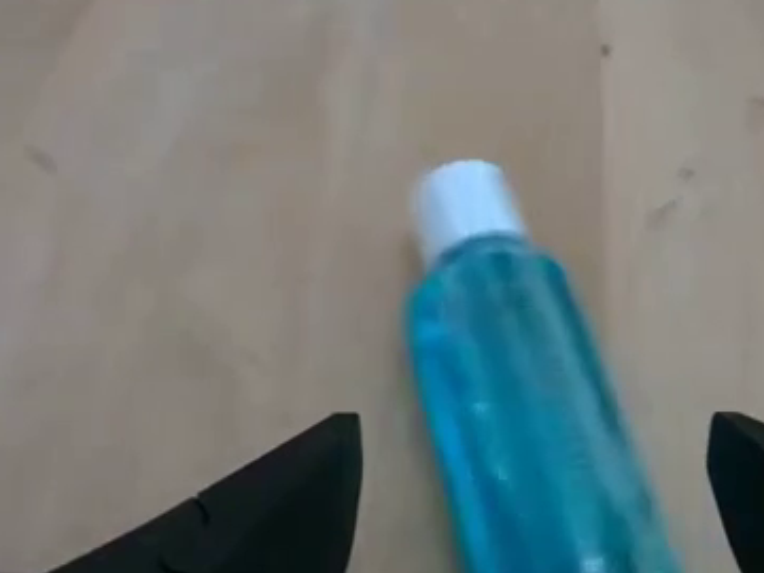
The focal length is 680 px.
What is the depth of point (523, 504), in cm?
11.9
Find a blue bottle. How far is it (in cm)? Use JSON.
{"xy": [561, 537], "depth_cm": 11.6}
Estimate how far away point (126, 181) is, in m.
0.152
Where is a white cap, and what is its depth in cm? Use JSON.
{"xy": [461, 200], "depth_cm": 14.7}
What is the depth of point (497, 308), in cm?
13.4
